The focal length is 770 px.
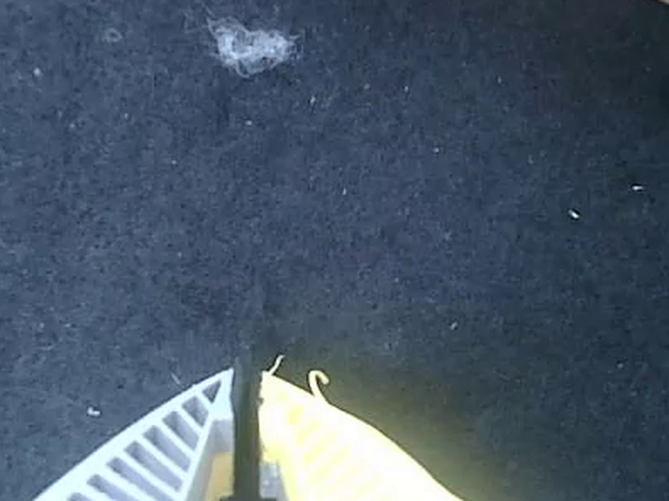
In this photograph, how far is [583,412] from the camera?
0.135 m

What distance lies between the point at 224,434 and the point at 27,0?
84mm

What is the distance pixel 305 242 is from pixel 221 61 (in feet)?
0.112

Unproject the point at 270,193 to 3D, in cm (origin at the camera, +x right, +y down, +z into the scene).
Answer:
(-1.1, -1.0, 13.2)

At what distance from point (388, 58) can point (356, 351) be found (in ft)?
0.168

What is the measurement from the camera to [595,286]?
136mm

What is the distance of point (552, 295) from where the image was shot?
13.5 centimetres

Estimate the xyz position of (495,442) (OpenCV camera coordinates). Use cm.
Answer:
(2.8, 3.3, 13.3)

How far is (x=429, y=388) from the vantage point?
0.132 m

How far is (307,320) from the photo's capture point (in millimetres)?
131

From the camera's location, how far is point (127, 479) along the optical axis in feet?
0.319

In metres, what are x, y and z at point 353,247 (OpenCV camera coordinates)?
(0.003, 0.000, 0.133)

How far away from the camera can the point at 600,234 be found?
0.136 m

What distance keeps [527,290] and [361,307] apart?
0.029 metres

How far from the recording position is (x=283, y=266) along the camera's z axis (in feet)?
0.432

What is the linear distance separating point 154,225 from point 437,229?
4.9 centimetres

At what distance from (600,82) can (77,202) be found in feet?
0.315

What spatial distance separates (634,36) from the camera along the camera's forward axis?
5.67 inches
